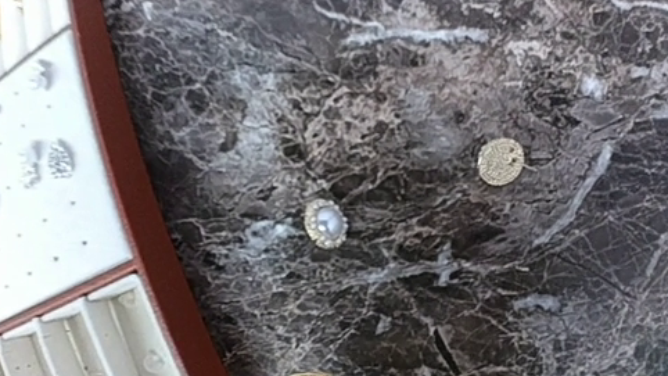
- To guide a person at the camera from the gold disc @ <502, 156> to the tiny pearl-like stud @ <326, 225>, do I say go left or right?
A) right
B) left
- B)
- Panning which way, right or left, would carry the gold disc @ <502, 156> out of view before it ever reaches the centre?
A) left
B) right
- A)
